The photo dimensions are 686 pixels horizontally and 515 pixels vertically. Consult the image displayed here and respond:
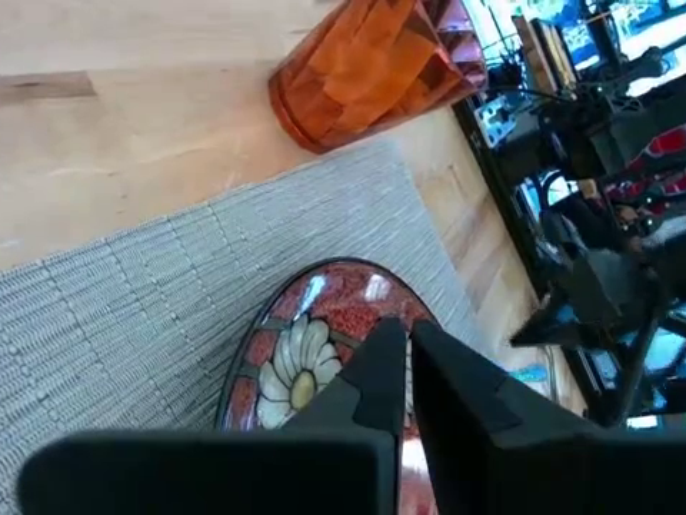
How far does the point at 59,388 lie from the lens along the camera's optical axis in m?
0.16

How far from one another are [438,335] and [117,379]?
0.14 meters

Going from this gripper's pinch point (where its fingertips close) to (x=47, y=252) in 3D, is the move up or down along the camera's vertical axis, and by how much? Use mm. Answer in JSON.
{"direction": "up", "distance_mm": 22}

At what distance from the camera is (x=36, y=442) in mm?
151

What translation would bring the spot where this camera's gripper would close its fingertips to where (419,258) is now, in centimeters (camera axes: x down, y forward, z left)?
(-2.0, 27.2, -4.7)

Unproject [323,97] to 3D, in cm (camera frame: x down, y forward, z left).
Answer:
(-9.5, 27.8, 1.1)

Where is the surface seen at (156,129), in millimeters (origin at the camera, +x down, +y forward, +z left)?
(-60, 224, 87)

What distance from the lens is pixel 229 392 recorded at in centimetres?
19.6

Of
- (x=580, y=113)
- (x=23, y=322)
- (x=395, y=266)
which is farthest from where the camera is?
(x=580, y=113)

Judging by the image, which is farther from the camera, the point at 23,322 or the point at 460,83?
the point at 460,83

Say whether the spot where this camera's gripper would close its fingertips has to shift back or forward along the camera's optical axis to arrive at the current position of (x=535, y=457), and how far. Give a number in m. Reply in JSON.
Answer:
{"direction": "back", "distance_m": 0.062}

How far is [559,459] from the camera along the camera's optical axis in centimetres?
4.2

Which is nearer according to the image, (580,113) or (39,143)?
(39,143)

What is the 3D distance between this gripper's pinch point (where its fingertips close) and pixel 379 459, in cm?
7.7

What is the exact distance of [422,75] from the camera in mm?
249

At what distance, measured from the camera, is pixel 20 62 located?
18.6cm

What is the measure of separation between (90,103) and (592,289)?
0.34m

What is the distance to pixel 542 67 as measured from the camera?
5.393ft

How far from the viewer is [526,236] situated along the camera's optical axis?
586 mm

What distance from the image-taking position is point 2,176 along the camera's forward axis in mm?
168

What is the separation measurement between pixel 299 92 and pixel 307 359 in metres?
0.16

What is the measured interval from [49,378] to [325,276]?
0.14 m

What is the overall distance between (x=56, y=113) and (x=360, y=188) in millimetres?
201

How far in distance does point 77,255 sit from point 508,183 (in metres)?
0.51

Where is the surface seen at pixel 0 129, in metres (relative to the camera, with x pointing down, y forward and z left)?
(-0.046, 0.173, 0.123)

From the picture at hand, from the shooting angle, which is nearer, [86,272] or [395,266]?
[86,272]

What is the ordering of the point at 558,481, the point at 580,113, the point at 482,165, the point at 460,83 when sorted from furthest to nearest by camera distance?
the point at 482,165
the point at 580,113
the point at 460,83
the point at 558,481
